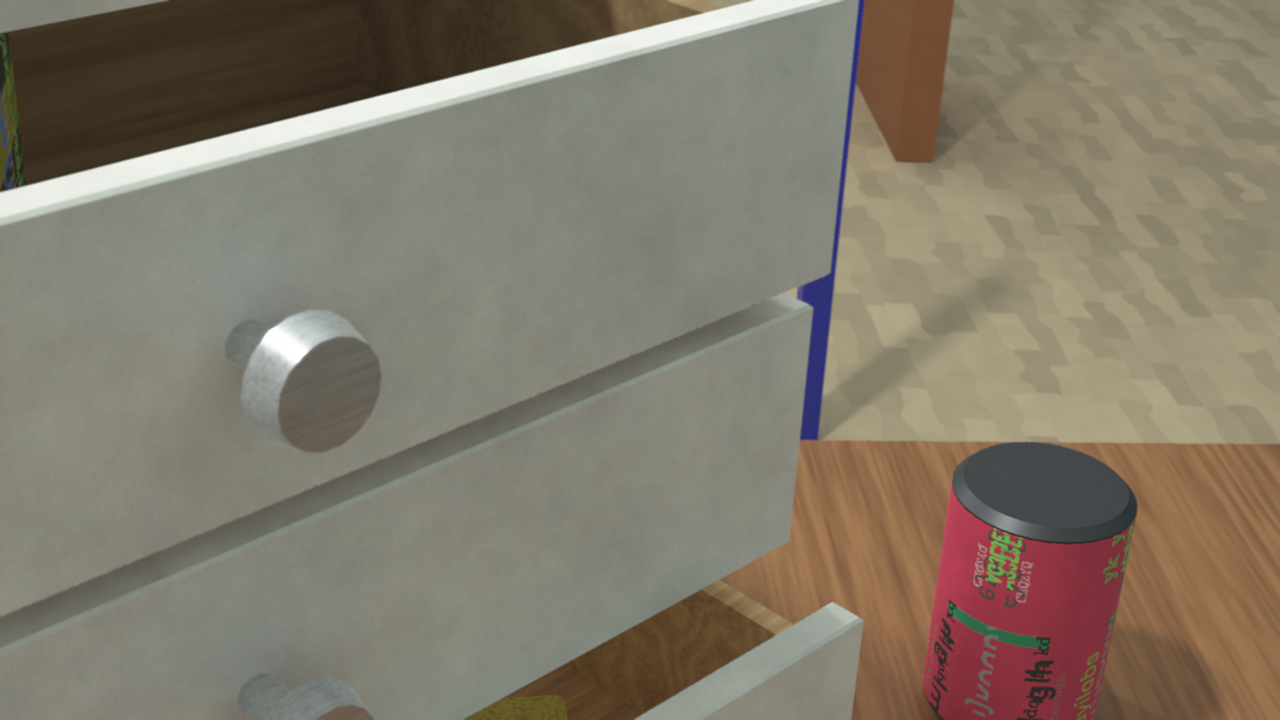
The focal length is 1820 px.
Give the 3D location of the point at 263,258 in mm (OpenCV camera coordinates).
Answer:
(-74, -20, 357)

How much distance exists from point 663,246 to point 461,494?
7.7cm

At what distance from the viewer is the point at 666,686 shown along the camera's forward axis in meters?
0.592

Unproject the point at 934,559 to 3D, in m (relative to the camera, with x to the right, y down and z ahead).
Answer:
(0.142, 0.096, 0.880)

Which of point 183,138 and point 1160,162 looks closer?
point 183,138

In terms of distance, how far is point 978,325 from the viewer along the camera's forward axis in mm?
2605

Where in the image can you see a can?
[1027,584]

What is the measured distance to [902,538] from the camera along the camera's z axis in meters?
0.895

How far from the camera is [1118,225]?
2956 mm

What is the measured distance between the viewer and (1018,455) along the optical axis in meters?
0.753

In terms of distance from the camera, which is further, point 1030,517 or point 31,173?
point 1030,517

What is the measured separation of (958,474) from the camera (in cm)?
74.0

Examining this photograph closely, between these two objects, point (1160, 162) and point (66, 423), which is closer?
point (66, 423)

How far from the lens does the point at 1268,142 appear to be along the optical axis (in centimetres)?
333.8

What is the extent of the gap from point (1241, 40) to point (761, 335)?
12.091 feet

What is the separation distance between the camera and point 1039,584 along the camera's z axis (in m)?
0.713

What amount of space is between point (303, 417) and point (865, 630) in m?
0.524

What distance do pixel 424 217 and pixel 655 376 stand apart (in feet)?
0.339
